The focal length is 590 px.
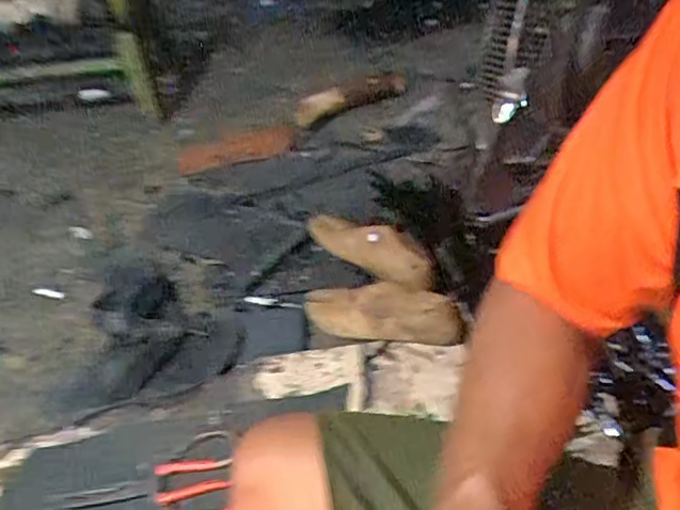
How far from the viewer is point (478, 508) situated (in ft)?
0.936

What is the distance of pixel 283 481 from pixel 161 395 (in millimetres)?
359

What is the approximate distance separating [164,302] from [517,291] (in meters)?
0.668

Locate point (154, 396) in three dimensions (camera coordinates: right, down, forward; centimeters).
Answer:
(-23.9, 18.2, 78.0)

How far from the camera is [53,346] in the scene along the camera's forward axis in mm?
892

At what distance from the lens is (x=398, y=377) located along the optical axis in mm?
768

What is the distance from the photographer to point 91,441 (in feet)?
2.425

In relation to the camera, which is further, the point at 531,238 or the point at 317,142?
the point at 317,142

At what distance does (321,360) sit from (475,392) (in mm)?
452

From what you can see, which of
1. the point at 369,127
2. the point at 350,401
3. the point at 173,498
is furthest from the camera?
the point at 369,127

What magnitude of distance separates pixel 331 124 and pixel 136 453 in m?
0.473

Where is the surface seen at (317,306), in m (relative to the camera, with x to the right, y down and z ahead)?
(-0.031, 0.073, 0.839)

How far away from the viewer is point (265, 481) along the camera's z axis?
0.475 metres

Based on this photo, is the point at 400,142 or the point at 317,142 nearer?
the point at 317,142

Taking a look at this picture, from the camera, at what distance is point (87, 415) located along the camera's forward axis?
0.783m

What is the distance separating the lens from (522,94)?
2.676 feet

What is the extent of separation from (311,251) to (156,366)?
28.0cm

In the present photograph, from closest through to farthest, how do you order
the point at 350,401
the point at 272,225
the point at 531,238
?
the point at 531,238 < the point at 350,401 < the point at 272,225

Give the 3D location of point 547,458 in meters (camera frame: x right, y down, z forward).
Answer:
(0.117, 0.115, 0.329)

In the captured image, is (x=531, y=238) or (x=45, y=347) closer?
(x=531, y=238)

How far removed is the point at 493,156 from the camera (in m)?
0.879

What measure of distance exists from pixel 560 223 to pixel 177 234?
0.705 metres

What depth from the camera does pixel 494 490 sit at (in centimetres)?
29.4
